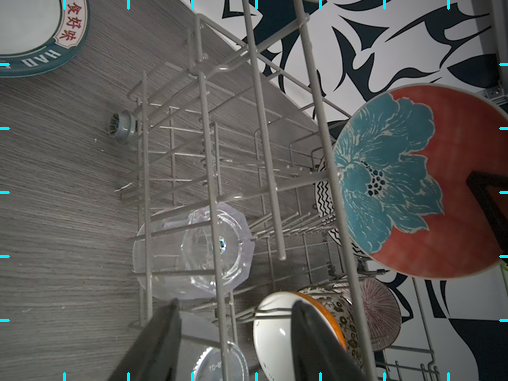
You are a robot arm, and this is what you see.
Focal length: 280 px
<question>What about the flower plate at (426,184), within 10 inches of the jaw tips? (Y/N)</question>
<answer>N.</answer>
